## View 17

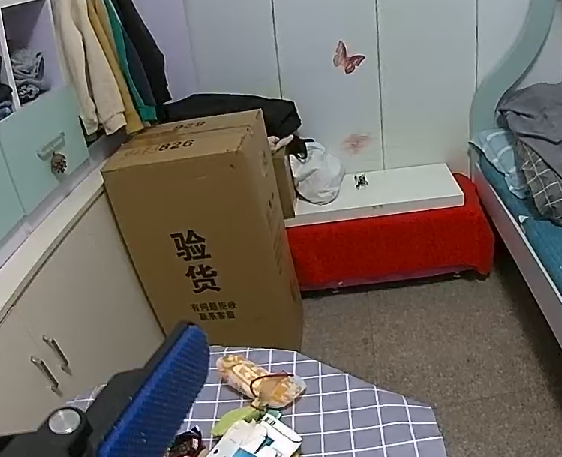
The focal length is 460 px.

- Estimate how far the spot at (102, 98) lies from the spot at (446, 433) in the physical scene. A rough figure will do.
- about 1.4 metres
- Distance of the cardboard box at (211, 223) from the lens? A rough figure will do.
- about 1.3 metres
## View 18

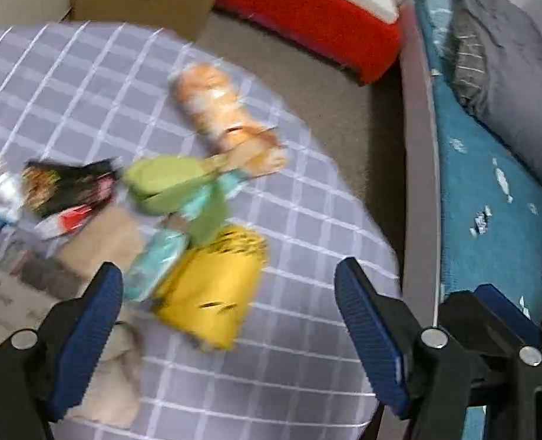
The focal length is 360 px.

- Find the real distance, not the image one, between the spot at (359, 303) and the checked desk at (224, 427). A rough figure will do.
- about 0.2 metres
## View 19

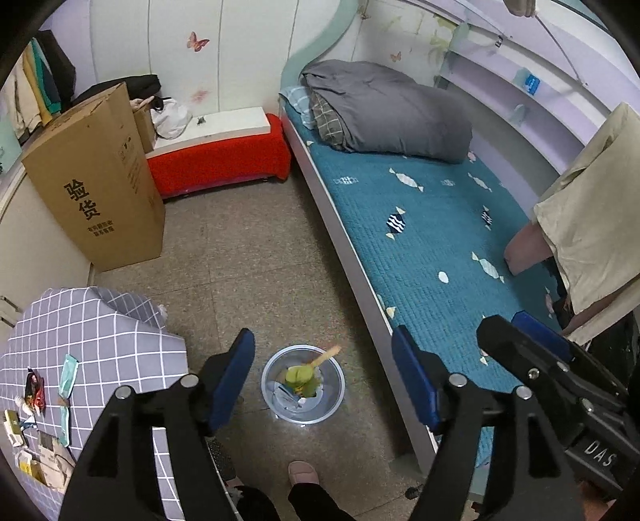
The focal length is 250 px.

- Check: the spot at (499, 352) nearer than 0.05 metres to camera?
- no
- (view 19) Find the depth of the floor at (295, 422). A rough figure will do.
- about 0.6 metres
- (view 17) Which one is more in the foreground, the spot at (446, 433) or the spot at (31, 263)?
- the spot at (31, 263)
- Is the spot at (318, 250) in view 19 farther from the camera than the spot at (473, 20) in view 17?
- no
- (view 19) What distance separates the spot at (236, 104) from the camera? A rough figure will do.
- about 1.2 metres
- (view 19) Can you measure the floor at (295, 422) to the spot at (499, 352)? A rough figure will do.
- about 0.7 metres
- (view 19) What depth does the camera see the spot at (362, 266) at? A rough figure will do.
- about 0.7 metres
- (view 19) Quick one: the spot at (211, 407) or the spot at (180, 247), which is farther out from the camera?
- the spot at (180, 247)
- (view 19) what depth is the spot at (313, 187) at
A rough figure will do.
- about 1.0 metres
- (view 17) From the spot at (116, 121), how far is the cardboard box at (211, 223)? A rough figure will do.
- about 0.5 metres
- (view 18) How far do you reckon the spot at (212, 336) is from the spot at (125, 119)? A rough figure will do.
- about 0.2 metres
